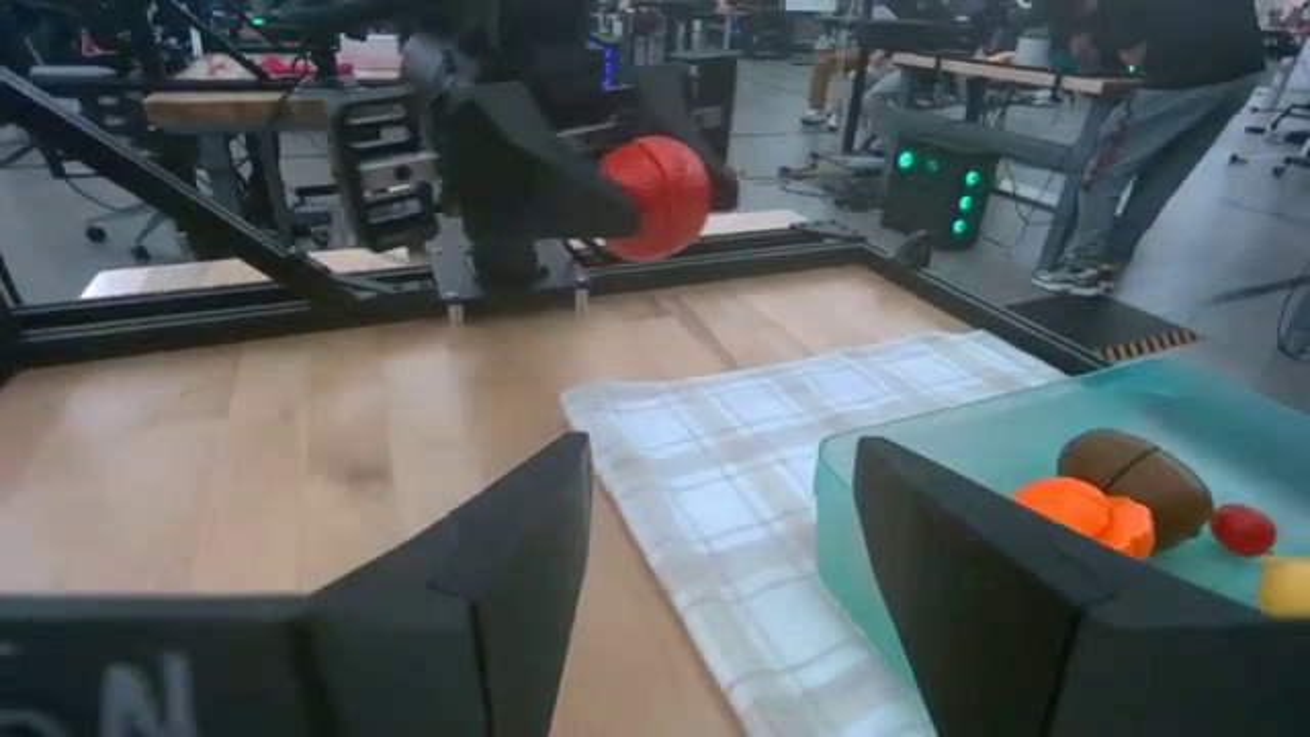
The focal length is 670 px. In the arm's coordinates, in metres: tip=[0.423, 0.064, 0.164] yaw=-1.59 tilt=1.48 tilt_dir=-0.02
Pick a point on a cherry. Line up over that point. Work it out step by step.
Cherry: pixel (1243, 531)
Where the gripper would land: below the image
Offset right in the image ≈ 0.282 m
Offset up in the image ≈ 0.163 m
Image right, in the arm's axes = (cos(yaw), sin(yaw)) = (cos(-1.59), sin(-1.59)) = (-0.019, -1.000)
Image up, in the arm's axes = (-sin(yaw), cos(yaw)) = (1.000, -0.019)
Move = offset right × image right + offset up × image up = 0.282 × (-0.019, -1.000) + 0.163 × (1.000, -0.019) = (0.158, -0.285) m
New position = tip + move = (0.423, 0.064) + (0.158, -0.285) = (0.581, -0.221) m
Length of the move = √(0.158² + (-0.285)²) = 0.326 m
Lined up before the move (within 0.02 m)? 0.326 ≥ 0.02, so no
